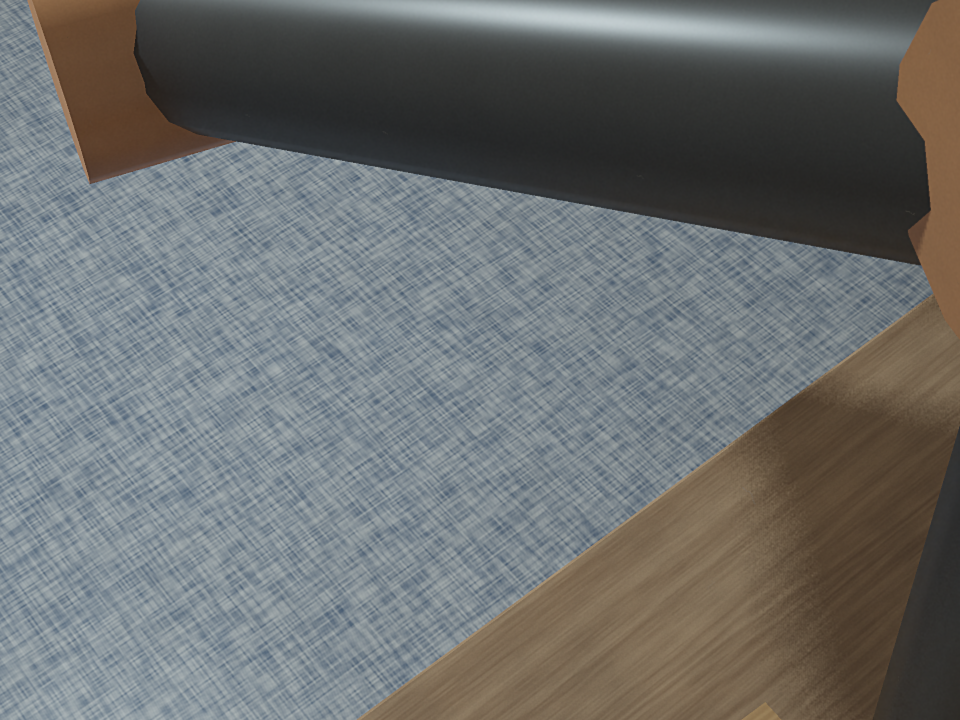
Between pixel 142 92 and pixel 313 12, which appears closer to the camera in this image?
pixel 313 12

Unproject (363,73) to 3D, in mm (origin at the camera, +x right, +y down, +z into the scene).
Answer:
(-31, -76, 419)

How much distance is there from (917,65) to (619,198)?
0.326 feet

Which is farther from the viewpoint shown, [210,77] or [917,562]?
[917,562]

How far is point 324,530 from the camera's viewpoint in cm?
164.9

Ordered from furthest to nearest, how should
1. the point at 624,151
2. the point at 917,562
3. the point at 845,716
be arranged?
the point at 917,562 → the point at 845,716 → the point at 624,151

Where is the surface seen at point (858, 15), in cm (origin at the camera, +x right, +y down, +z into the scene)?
(7.3, -6.6, 30.4)

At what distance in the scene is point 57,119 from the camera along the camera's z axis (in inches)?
80.00

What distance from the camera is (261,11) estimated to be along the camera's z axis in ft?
1.511

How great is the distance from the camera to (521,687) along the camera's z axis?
67.3 centimetres

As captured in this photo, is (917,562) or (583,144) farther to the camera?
(917,562)

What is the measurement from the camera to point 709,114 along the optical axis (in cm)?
32.6

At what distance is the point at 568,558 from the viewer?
1624mm

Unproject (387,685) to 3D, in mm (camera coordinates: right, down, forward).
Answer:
(-90, 317, 1541)

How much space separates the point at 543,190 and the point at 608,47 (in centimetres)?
5.4

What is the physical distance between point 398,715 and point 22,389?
3.957 ft

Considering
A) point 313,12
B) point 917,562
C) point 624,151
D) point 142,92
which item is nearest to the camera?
point 624,151

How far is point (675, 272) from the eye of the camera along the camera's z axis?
1.858 m

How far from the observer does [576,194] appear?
0.383 metres

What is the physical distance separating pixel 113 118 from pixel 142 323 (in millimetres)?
1327

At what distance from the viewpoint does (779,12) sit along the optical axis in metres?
0.318

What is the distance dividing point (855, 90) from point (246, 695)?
4.356ft

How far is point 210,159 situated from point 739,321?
69.0 cm
